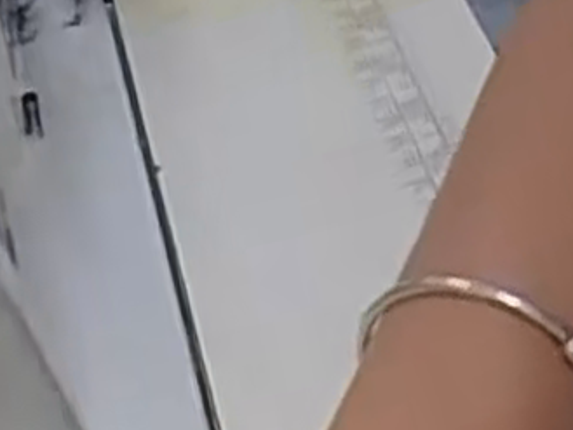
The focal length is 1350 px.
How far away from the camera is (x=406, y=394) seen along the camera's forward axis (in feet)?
0.99

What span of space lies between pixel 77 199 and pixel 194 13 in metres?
0.08

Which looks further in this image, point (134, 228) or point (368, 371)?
point (134, 228)

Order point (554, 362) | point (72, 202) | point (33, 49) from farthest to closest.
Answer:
point (33, 49)
point (72, 202)
point (554, 362)

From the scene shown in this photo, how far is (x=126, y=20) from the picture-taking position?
478 mm

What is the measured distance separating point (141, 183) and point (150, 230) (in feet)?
0.06

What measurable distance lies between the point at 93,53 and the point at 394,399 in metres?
0.22

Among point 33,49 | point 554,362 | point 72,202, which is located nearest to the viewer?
point 554,362

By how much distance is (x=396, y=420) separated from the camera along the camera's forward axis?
0.30 meters

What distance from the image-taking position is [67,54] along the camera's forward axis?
18.80 inches

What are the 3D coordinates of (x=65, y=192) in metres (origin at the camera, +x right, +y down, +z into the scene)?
(-0.072, -0.007, 0.435)

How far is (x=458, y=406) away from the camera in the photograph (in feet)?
0.95

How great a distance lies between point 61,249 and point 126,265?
0.03 meters

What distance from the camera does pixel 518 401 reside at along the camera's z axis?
292 mm

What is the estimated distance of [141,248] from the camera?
1.515 feet

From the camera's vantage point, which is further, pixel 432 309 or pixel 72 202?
pixel 72 202

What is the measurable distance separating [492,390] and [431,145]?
153mm

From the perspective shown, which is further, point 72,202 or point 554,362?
point 72,202

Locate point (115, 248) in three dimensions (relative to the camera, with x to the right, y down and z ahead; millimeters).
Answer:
(-58, 11, 458)

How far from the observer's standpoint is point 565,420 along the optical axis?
299 millimetres

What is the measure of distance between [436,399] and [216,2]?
8.81 inches

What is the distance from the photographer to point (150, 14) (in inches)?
19.09

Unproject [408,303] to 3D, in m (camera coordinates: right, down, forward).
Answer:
(0.029, 0.021, 0.319)
